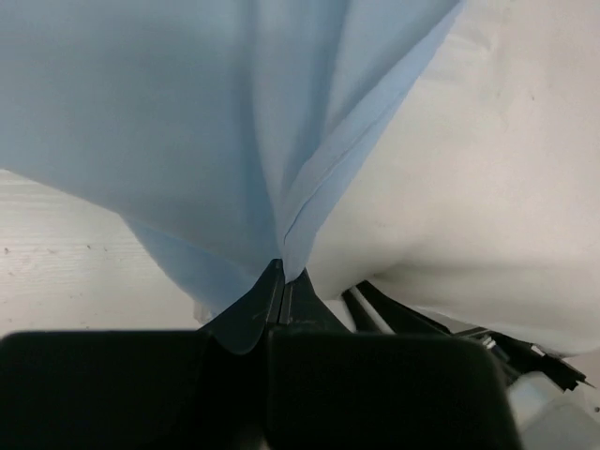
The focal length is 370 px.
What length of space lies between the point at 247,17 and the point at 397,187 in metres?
0.170

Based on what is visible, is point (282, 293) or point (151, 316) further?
point (151, 316)

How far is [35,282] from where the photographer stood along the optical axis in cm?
27.4

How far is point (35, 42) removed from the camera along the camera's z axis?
219mm

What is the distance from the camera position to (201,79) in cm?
26.2

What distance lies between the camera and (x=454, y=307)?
343 mm

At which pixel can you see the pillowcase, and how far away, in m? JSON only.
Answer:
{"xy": [141, 122], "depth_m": 0.263}

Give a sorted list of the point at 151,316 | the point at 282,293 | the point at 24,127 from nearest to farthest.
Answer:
the point at 282,293, the point at 24,127, the point at 151,316

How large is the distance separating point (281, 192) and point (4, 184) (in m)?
0.188

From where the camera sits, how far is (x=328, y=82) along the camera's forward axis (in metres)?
0.271

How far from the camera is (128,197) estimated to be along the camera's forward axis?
0.908 ft

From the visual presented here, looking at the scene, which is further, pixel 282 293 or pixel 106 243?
pixel 106 243

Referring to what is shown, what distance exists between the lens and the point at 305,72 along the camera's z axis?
26.6 cm

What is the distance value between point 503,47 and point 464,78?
39 millimetres

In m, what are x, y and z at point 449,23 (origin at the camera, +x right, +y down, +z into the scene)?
(0.114, -0.157, 0.279)

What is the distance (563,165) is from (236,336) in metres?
0.369

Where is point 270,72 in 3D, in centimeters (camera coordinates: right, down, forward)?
(-2.1, -11.1, 26.3)

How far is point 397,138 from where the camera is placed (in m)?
0.298
